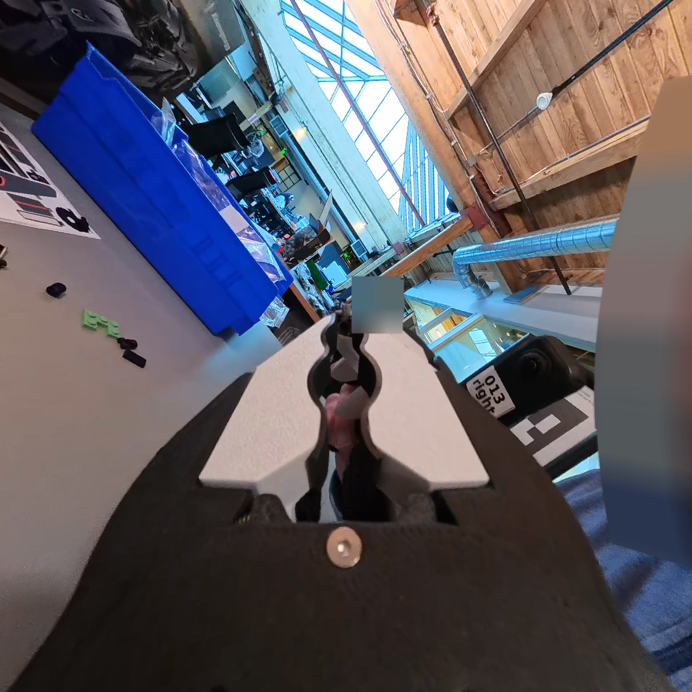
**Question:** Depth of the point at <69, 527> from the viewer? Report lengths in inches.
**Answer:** 5.3 inches

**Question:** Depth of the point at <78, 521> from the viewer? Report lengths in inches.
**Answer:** 5.4 inches

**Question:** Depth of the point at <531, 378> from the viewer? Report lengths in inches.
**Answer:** 8.4 inches

